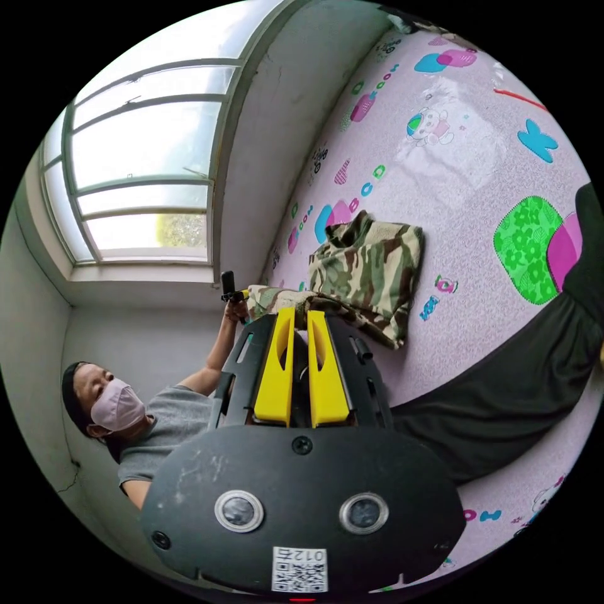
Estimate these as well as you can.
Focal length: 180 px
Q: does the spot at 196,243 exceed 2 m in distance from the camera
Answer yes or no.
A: no
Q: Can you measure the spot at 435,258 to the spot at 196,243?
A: 1.88 m
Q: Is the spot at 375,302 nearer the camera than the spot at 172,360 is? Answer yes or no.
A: yes
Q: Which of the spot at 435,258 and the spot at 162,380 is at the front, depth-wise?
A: the spot at 435,258
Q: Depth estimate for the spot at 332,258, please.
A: 0.53 m
